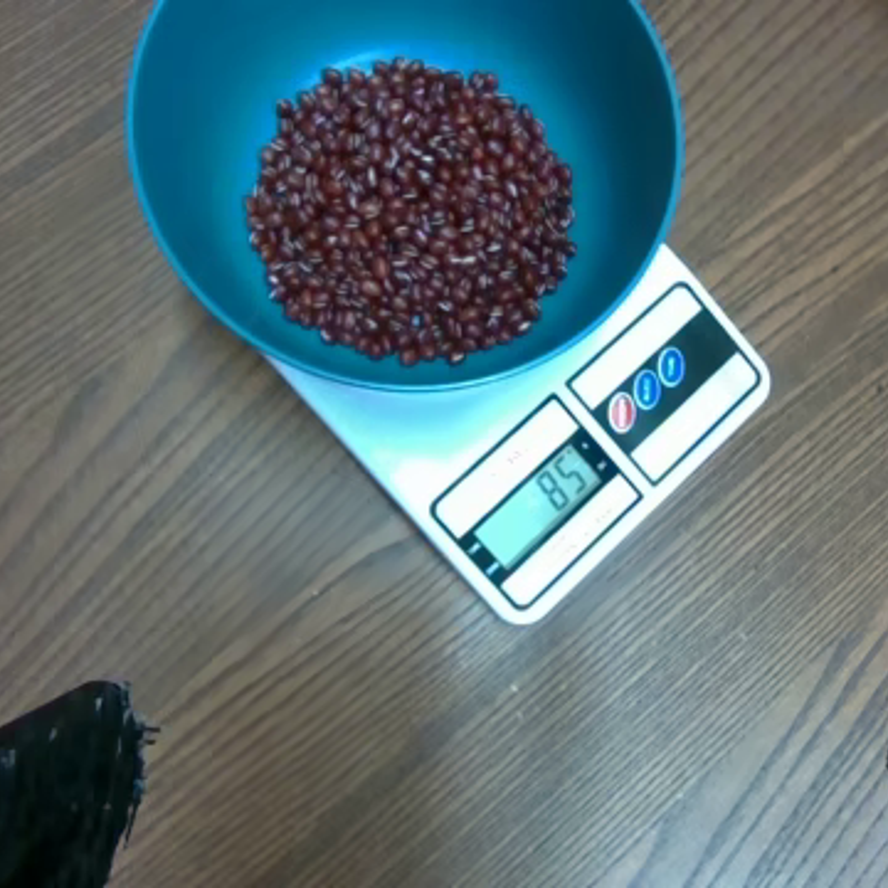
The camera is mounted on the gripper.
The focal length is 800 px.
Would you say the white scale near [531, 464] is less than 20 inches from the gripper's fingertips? yes
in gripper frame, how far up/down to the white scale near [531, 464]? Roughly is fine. 3 inches down
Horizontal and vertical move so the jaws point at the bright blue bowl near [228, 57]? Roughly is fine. 4 inches left, then 3 inches up
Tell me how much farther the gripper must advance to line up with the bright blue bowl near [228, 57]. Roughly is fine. 9 inches
